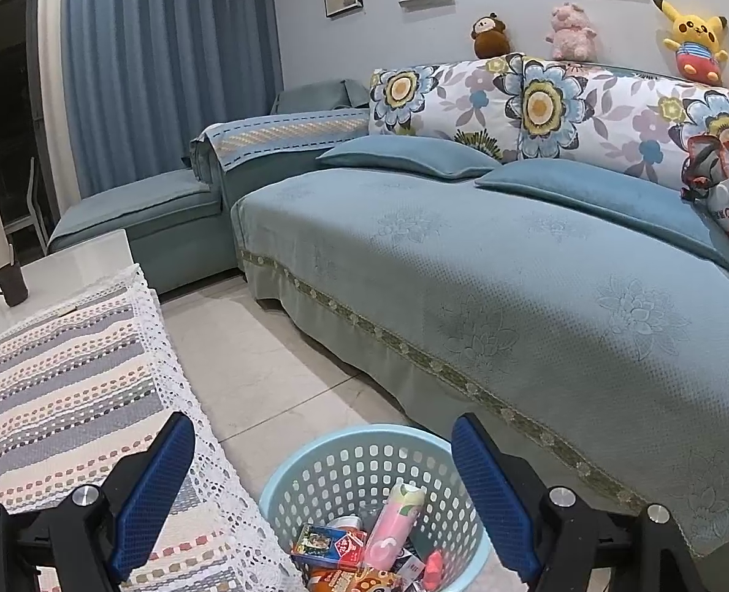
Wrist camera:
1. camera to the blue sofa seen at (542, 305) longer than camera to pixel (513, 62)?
No.
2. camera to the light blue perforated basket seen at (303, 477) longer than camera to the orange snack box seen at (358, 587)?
Yes.
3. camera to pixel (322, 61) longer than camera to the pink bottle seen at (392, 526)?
Yes.
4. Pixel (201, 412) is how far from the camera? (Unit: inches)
13 in.
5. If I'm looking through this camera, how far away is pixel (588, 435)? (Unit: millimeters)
445 mm.
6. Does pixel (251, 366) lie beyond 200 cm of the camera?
No.
